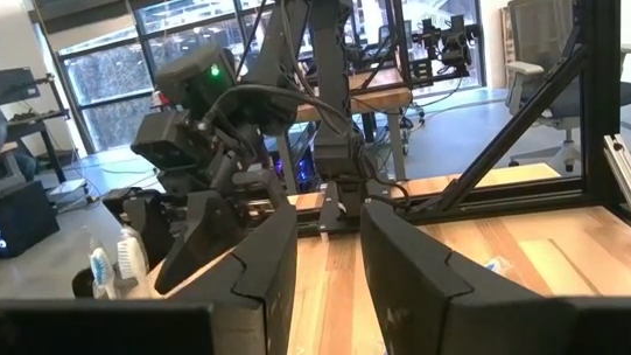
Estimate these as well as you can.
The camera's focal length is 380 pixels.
### Along the approach direction, how far is the toothbrush at pixel (102, 268) past the fingertips?
15.9 cm

### For alignment with the toothbrush at pixel (102, 268), would you move the gripper left or right?
Left

### In the wrist-mounted camera's picture, how far above or below the tool's aim does the toothbrush at pixel (102, 268) appear?
Down by 14.2 cm

